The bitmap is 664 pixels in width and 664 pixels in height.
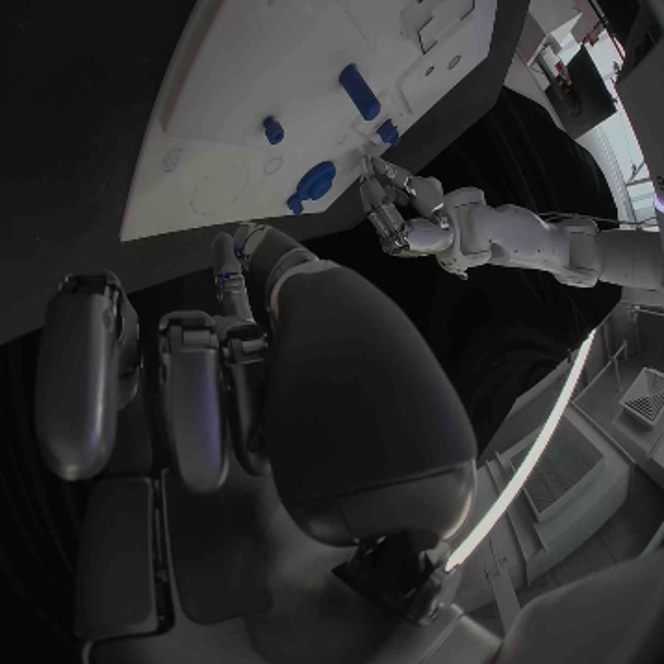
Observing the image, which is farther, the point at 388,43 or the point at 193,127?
the point at 388,43

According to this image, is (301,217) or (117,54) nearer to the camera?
(117,54)

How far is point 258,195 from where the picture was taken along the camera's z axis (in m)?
0.263

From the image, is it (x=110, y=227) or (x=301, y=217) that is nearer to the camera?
(x=110, y=227)

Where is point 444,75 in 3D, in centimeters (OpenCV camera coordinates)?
(16.3, -26.0, 24.6)

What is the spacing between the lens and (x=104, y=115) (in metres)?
0.074

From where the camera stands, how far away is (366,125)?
263mm

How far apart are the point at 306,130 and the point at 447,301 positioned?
2.713ft

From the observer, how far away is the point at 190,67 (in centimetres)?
7.7

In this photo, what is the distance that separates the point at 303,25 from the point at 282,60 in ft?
0.070

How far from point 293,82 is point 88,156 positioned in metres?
0.138

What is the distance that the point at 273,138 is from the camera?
0.149m

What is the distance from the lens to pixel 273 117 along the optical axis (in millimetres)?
147

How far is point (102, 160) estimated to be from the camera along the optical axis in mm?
94

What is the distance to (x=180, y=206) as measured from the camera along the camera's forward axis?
0.183m

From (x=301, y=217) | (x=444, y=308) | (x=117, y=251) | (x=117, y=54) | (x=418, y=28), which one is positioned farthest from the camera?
(x=444, y=308)

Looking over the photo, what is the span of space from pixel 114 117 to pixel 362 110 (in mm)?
166

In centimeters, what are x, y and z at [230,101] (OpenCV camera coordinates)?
(-5.6, -10.8, 11.2)

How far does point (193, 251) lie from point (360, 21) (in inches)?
10.88

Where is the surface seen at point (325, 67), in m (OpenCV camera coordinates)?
(0.002, -0.144, 0.134)

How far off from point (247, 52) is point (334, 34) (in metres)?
0.062

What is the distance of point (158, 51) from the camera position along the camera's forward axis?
0.230 feet

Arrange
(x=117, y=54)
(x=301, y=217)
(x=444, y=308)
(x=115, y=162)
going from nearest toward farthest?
(x=117, y=54), (x=115, y=162), (x=301, y=217), (x=444, y=308)
